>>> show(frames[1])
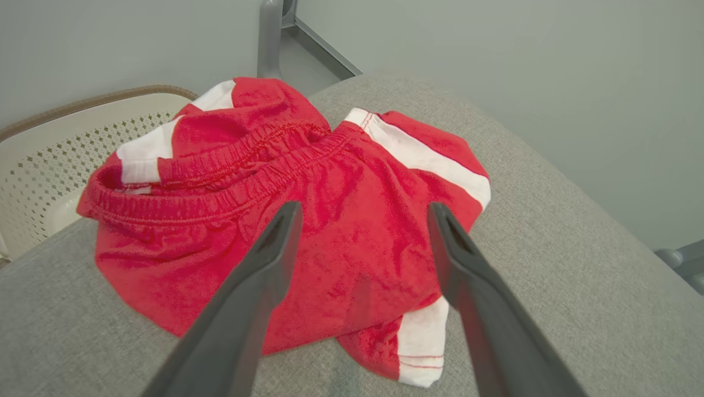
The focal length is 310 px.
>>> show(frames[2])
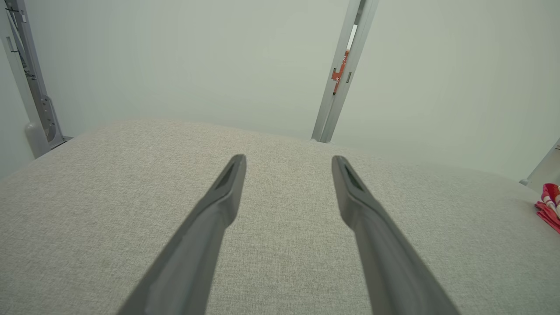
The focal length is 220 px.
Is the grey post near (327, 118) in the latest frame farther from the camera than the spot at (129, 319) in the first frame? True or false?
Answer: true
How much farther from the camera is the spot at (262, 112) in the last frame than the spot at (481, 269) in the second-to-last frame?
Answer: 26.9 in
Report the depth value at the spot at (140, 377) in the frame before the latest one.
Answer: 5.5 in
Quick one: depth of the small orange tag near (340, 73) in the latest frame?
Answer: 27.4 in
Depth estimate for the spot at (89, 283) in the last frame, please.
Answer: 6.6 in
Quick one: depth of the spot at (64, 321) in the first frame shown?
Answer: 5.8 in
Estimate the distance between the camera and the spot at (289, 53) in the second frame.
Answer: 26.2 in
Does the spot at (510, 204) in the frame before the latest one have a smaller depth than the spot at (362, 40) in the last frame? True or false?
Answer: true
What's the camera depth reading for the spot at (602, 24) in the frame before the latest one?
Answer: 16.9 in
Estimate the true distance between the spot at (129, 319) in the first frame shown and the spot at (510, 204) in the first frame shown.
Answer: 10.6 in
